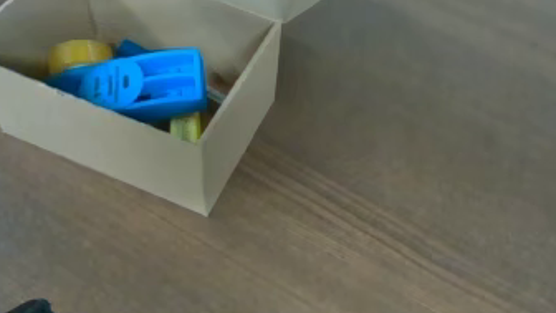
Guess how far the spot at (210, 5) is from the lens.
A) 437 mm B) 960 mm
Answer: A
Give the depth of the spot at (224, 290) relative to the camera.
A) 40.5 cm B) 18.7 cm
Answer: A
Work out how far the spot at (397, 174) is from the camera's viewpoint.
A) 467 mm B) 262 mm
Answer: A
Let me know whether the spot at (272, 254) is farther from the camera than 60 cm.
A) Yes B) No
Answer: B
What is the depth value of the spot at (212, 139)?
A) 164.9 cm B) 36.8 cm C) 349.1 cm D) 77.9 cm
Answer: B
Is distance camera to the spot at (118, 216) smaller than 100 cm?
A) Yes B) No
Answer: A
